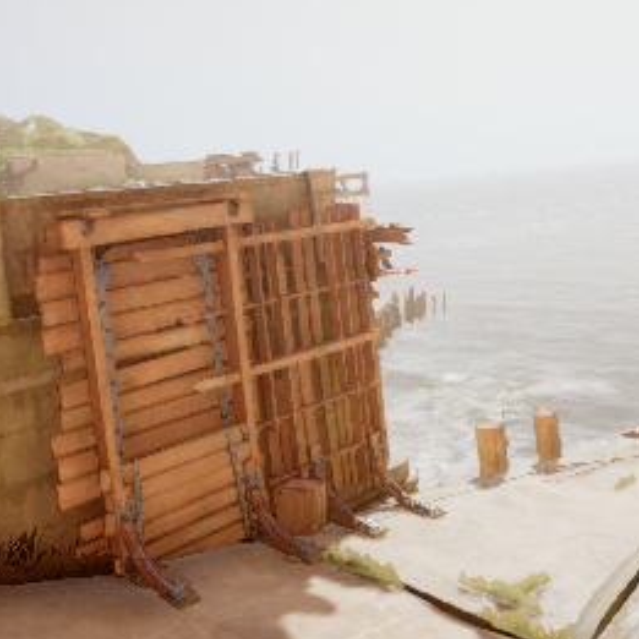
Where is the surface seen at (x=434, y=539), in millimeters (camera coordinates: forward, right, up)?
(11486, 1710, -3070)

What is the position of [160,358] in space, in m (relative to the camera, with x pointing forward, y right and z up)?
(10.92, -2.04, -0.45)

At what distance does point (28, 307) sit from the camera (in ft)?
33.0

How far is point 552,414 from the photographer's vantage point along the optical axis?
16045 millimetres

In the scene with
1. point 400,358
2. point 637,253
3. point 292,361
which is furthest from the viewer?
point 637,253

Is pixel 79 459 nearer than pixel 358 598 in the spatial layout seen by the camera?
No

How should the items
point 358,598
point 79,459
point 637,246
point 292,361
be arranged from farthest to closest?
point 637,246 → point 292,361 → point 79,459 → point 358,598

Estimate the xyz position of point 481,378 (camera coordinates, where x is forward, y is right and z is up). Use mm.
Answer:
(32656, 6896, -2345)

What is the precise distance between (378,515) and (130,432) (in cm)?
412

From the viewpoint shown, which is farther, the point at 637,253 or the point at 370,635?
the point at 637,253

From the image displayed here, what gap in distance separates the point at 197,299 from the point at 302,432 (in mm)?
2842

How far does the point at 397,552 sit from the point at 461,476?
11177 millimetres

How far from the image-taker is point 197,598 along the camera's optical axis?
961 centimetres

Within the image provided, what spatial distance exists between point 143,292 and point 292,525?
3.89m

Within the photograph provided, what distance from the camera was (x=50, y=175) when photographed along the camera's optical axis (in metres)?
30.6

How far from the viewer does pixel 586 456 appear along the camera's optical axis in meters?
16.6

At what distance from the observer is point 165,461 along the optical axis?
10.8 meters

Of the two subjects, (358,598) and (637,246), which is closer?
(358,598)

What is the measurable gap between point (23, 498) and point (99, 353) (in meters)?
1.86

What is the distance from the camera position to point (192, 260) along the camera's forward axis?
437 inches

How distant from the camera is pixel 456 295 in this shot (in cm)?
5500

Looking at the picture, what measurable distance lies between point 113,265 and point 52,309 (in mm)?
919

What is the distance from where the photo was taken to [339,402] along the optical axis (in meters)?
13.1
